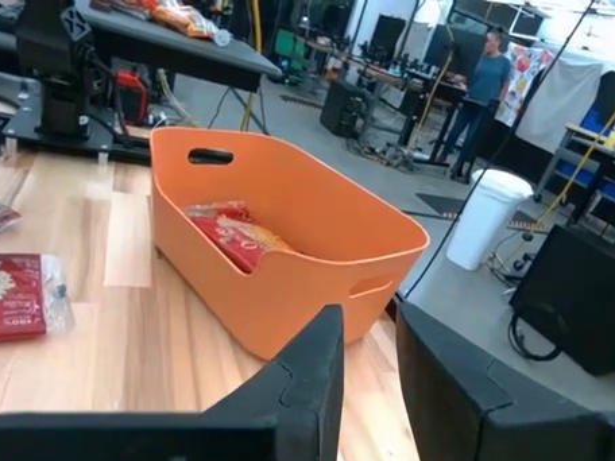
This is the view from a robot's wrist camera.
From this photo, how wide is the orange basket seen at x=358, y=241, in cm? 27.9 centimeters.
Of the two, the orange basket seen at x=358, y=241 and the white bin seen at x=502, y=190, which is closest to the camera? The orange basket.
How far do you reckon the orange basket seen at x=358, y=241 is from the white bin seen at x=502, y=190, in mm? 2312 millimeters.
